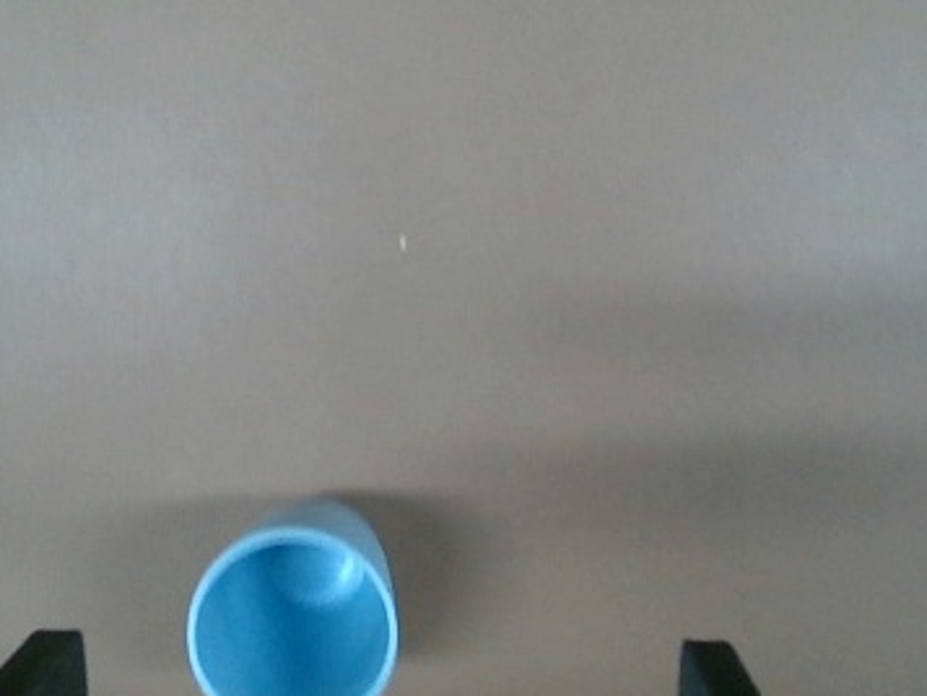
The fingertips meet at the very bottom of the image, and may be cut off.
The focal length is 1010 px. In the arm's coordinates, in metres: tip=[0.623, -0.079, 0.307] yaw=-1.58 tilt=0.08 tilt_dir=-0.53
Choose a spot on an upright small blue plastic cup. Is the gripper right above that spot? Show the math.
Upright small blue plastic cup: pixel (292, 629)
Where the gripper would land: (399, 435)
Gap right in the image ≈ -0.050 m
Gap up in the image ≈ -0.085 m
Image right, in the arm's axes = (cos(yaw), sin(yaw)) = (cos(-1.58), sin(-1.58)) = (-0.009, -1.000)
Image up, in the arm's axes = (-sin(yaw), cos(yaw)) = (1.000, -0.009)
Move = gap right * image right + gap up * image up = -0.050 * (-0.009, -1.000) + (-0.085) * (1.000, -0.009) = (-0.085, 0.051) m
New position = tip + move = (0.623, -0.079) + (-0.085, 0.051) = (0.538, -0.028) m
Length of the move = sqrt((-0.085)^2 + 0.051^2) = 0.099 m
Lined up (within 0.02 m)? 0.099 >= 0.02, so no
